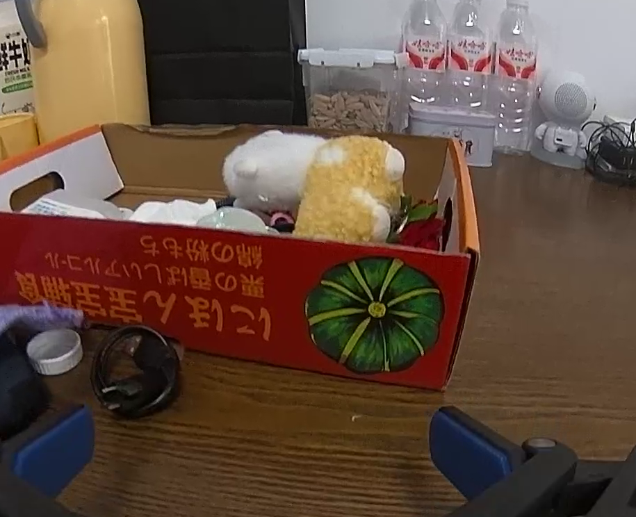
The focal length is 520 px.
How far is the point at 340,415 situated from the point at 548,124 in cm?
60.8

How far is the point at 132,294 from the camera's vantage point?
246mm

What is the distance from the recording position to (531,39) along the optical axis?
2.023 ft

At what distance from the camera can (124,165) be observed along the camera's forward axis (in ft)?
1.558

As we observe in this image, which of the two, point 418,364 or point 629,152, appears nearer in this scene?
point 418,364

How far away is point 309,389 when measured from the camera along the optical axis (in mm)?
235

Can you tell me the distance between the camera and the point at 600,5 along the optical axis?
0.609m

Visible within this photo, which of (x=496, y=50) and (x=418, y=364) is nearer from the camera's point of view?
(x=418, y=364)

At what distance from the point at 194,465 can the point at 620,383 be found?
0.720ft

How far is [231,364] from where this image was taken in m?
0.249

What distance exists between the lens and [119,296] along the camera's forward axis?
249 mm

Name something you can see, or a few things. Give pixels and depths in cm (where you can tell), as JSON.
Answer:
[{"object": "coiled black cable", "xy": [134, 370]}, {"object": "small white cap", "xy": [53, 351], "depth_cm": 23.4}]

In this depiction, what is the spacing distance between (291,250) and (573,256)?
0.910ft

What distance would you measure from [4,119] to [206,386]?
0.529 metres

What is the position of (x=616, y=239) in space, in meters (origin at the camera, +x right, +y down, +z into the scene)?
(0.280, -0.021, 0.425)

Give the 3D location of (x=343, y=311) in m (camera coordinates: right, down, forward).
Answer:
(0.011, 0.023, 0.224)

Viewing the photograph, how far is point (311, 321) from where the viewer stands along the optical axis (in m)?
0.230
